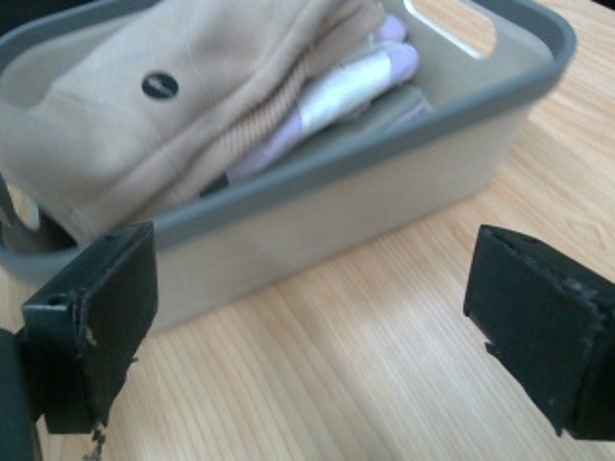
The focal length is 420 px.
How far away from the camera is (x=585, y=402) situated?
70mm

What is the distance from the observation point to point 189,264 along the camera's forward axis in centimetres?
17.1

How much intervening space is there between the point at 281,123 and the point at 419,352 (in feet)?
0.423

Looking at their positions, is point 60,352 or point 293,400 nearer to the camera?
point 60,352

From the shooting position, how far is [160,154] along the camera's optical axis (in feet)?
0.528

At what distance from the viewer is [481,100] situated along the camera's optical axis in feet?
0.568

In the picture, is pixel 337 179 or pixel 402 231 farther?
pixel 402 231

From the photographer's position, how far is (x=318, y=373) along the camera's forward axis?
0.643 ft

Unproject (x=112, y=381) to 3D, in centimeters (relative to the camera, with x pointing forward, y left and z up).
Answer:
(7.0, 3.4, -2.6)

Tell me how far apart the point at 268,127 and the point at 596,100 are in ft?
0.778

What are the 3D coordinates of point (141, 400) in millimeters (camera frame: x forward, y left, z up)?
(190, 79, -81)

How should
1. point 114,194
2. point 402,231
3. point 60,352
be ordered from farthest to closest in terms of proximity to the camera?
point 402,231 → point 114,194 → point 60,352

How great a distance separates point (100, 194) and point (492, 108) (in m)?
0.160

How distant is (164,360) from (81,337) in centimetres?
15.4

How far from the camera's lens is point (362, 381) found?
7.63 inches

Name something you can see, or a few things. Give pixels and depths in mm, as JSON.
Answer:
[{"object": "beige garment", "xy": [181, 106], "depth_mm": 172}]

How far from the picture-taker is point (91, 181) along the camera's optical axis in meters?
0.144

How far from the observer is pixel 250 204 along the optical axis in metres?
0.153
